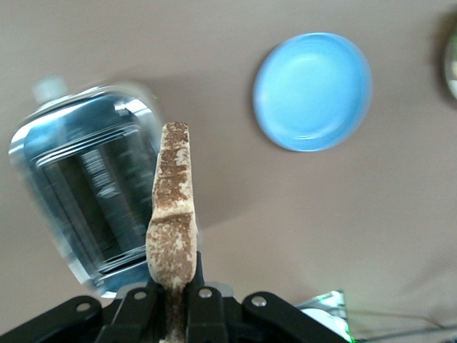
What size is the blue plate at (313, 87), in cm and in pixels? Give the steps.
True span: about 19.7 cm
Edge pixels: (312, 34), (312, 150)
Apparent span = 150 - 34 = 116 px
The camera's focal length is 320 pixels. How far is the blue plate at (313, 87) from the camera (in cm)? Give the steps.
Depth = focal length * true span / apparent span = 320 * 19.7 / 116 = 54.3 cm
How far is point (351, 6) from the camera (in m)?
0.528
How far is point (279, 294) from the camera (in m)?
0.662
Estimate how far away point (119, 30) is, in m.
0.482
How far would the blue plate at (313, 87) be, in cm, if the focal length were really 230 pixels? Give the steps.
Depth = focal length * true span / apparent span = 230 * 19.7 / 116 = 39.1 cm
